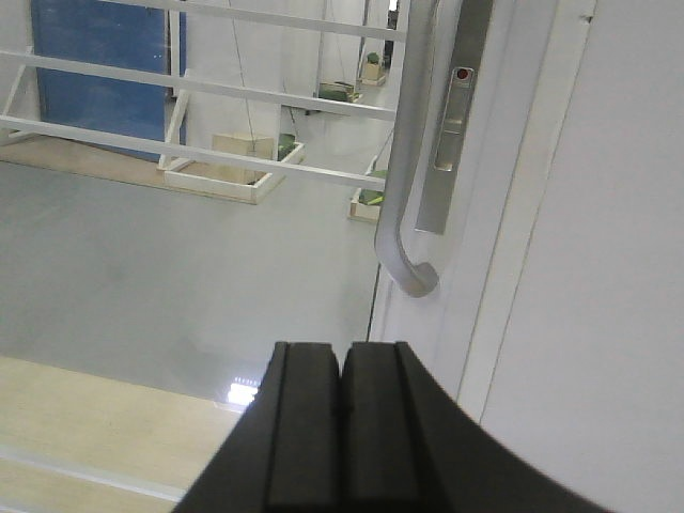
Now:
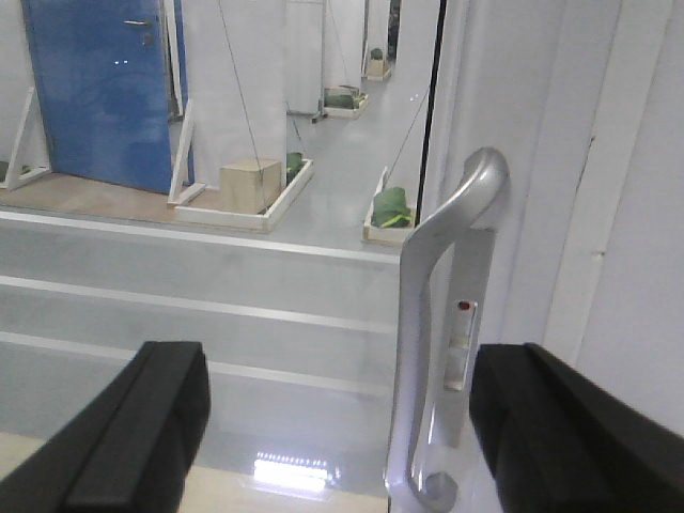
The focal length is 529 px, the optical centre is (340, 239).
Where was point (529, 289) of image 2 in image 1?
[523, 50]
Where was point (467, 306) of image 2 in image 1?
[465, 73]
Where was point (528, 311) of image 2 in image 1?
[520, 74]
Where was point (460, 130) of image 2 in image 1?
out of view
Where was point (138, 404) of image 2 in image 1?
on the gripper
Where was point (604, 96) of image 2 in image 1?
out of view
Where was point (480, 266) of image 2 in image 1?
[480, 27]
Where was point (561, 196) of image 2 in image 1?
out of view
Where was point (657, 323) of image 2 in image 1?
[635, 87]
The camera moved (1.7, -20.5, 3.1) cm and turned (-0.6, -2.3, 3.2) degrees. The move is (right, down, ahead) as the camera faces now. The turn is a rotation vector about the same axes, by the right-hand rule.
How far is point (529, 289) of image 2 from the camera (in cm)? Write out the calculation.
Same point in image 1: (523, 50)
Lens distortion: small
Corrected for the turn = (523, 50) rotated by (0.6, 2.3, -3.2) degrees = (537, 30)
Disparity in y = 30 - 289 = -259 px
Pixels from centre = 30 - 239 = -209 px
Depth = (focal length × move down - pixels from centre × move ahead) / disparity = (529 × (-20.5) - (-209) × 3.1) / (-259) = (-10844.5 - (-647.9)) / (-259) = -10196.6 / (-259) = 39.4 cm
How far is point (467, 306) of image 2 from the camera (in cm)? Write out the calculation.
Same point in image 1: (465, 73)
Lens distortion: small
Corrected for the turn = (465, 73) rotated by (0.6, 2.3, -3.2) degrees = (478, 58)
Disparity in y = 58 - 306 = -248 px
Pixels from centre = 58 - 239 = -181 px
Depth = (focal length × move down - pixels from centre × move ahead) / disparity = (529 × (-20.5) - (-181) × 3.1) / (-248) = (-10844.5 - (-561.1)) / (-248) = -10283.4 / (-248) = 41.5 cm
